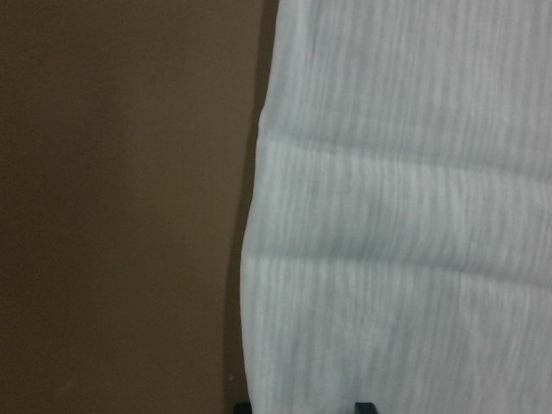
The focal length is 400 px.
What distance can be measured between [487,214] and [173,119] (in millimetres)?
126

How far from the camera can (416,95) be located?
0.512 feet

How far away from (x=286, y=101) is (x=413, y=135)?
5.1 centimetres

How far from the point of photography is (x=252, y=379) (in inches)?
5.82

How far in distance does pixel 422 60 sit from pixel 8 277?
177 millimetres

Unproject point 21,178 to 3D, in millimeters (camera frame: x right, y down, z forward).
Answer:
(-95, -12, 149)

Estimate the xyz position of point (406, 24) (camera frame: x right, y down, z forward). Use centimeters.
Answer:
(5.1, -7.2, 15.7)

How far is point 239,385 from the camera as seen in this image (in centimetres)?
15.1

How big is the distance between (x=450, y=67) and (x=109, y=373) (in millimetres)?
175

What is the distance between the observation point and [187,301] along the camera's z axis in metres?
0.151

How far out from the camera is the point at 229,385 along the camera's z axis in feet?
0.495

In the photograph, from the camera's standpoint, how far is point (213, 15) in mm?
154

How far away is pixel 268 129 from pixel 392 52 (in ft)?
0.188

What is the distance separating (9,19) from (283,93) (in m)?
0.107

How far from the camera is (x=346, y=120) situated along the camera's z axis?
6.06 inches

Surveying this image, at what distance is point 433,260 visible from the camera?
0.506ft

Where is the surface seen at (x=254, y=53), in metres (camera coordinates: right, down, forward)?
(-0.008, -0.060, 0.154)

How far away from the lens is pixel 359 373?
0.152 m
